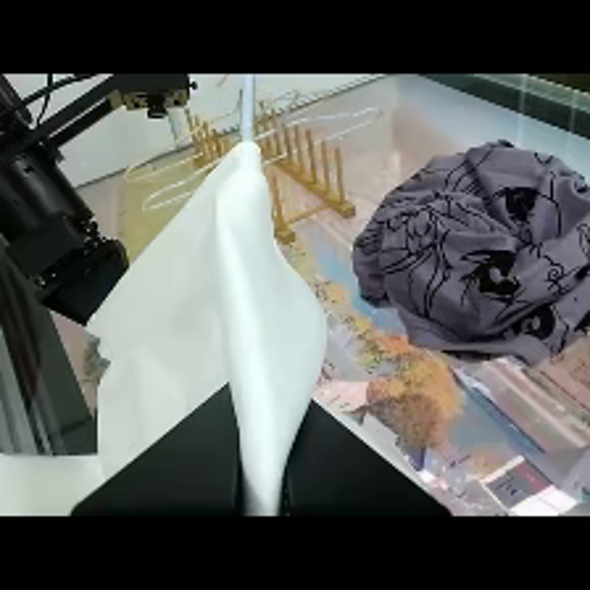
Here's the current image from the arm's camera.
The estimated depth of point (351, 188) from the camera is 97.1 cm.
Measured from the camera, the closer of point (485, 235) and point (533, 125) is point (485, 235).
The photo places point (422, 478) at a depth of 53.8 cm.
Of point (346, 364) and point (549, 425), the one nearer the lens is point (549, 425).
